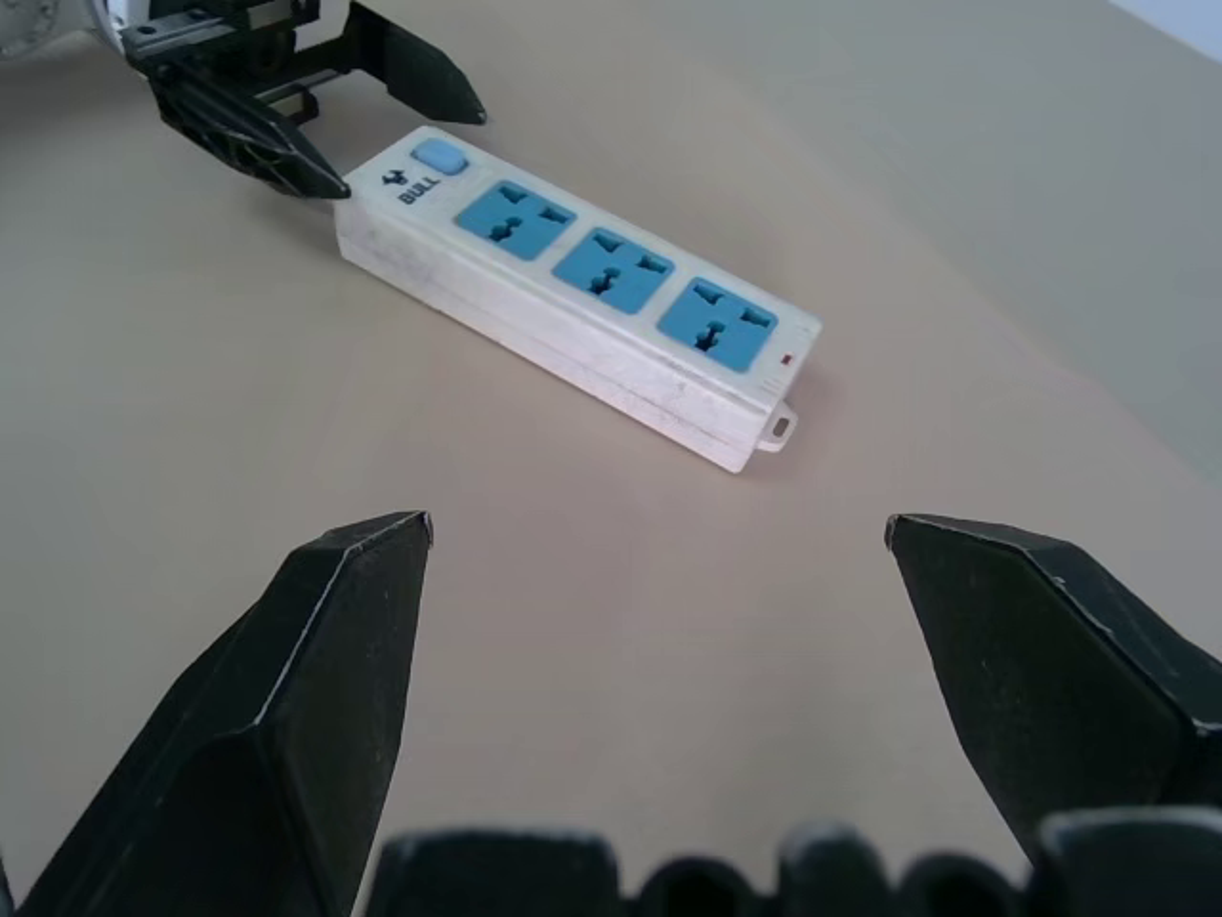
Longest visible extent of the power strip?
It measures roughly 170 millimetres.
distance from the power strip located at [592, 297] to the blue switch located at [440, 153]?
The distance is about 86 millimetres.
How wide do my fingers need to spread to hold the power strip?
I'd put it at 62 millimetres.
